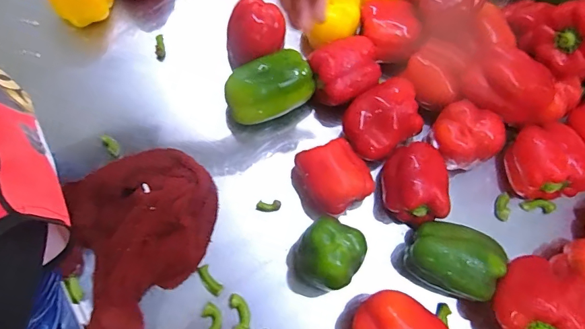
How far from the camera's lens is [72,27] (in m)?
0.596

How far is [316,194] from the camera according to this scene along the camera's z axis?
1.603 ft

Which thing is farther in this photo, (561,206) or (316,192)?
(561,206)

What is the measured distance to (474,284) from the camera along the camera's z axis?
0.448 metres

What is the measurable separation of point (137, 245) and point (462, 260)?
1.157 feet

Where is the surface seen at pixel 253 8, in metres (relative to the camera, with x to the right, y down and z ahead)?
(-0.050, -0.200, 0.516)

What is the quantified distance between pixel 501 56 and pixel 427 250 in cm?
23.9

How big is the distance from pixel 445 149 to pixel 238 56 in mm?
296

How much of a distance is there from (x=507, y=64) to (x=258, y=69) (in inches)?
11.37

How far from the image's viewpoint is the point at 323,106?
1.828ft

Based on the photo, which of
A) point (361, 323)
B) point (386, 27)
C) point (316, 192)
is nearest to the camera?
point (361, 323)

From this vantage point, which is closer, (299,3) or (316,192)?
(299,3)

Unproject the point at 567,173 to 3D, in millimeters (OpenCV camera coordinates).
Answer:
(312, 9, 482)

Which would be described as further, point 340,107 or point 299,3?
point 340,107

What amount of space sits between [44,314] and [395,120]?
1.444ft

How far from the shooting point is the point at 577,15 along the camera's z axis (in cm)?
47.7

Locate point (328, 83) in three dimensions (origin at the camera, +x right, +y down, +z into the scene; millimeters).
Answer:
(44, -103, 515)

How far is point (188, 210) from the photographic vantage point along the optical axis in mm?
471

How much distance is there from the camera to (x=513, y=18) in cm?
56.8

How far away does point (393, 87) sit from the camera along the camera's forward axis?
1.656 feet

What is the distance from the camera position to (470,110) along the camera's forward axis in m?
0.487

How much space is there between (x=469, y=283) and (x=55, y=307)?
0.439m

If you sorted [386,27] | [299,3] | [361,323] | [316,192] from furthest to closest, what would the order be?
[386,27], [316,192], [361,323], [299,3]
